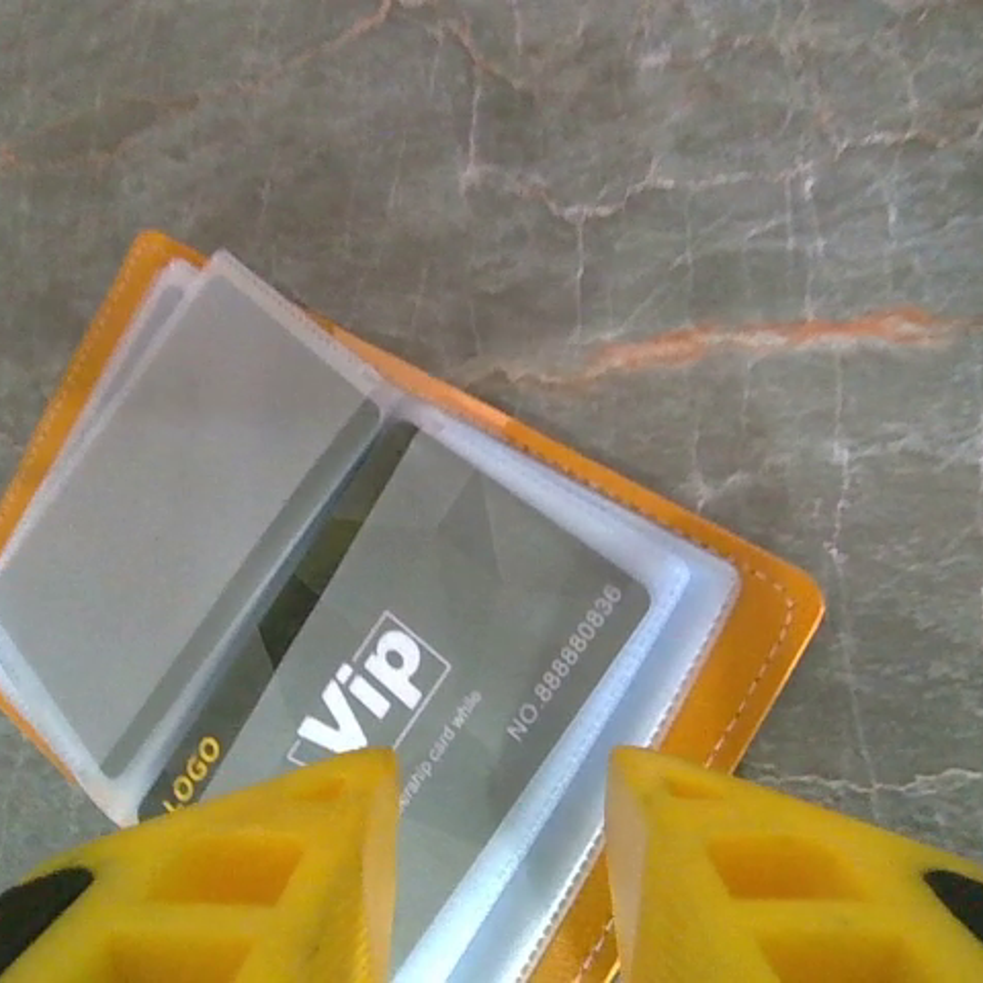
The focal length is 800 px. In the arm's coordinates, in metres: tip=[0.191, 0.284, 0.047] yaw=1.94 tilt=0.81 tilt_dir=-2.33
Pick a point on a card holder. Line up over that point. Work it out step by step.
Card holder: pixel (740, 646)
Spot straight below the gripper: (576, 769)
Error right in the image: about 0.024 m
Error up in the image: about 0.018 m
Image right, in the arm's axes = (cos(yaw), sin(yaw)) = (cos(1.94), sin(1.94)) = (-0.361, 0.933)
Image up, in the arm's axes = (-sin(yaw), cos(yaw)) = (-0.933, -0.361)
Move = error right * image right + error up * image up = 0.024 * (-0.361, 0.933) + 0.018 * (-0.933, -0.361) = (-0.025, 0.016) m
Target = tip + move = (0.191, 0.284) + (-0.025, 0.016) = (0.166, 0.300) m
Distance to move = sqrt((-0.025)^2 + 0.016^2) = 0.030 m
Lined up to begin with (within 0.02 m)? 0.030 >= 0.02, so no
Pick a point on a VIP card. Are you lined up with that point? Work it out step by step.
VIP card: pixel (453, 594)
Spot straight below the gripper: (576, 769)
Error right in the image: about -0.020 m
Error up in the image: about 0.026 m
Image right, in the arm's axes = (cos(yaw), sin(yaw)) = (cos(1.94), sin(1.94)) = (-0.361, 0.933)
Image up, in the arm's axes = (-sin(yaw), cos(yaw)) = (-0.933, -0.361)
Move = error right * image right + error up * image up = -0.020 * (-0.361, 0.933) + 0.026 * (-0.933, -0.361) = (-0.017, -0.028) m
Target = tip + move = (0.191, 0.284) + (-0.017, -0.028) = (0.174, 0.256) m
Distance to move = sqrt((-0.017)^2 + (-0.028)^2) = 0.033 m
Lined up (within 0.02 m)? 0.033 >= 0.02, so no
